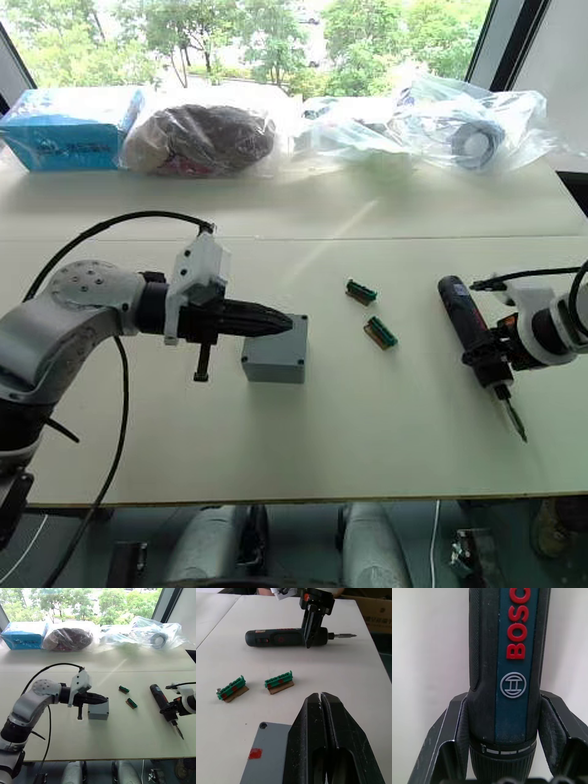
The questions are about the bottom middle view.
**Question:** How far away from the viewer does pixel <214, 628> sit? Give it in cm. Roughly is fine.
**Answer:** 41

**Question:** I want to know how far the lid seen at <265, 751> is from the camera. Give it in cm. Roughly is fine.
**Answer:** 15

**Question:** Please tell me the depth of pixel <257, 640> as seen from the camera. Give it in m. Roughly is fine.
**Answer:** 0.34

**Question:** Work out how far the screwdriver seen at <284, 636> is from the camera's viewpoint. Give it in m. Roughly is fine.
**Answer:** 0.33

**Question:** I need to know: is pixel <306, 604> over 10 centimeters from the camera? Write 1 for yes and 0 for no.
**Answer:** 1

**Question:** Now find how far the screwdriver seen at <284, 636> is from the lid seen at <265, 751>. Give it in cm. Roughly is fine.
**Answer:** 24

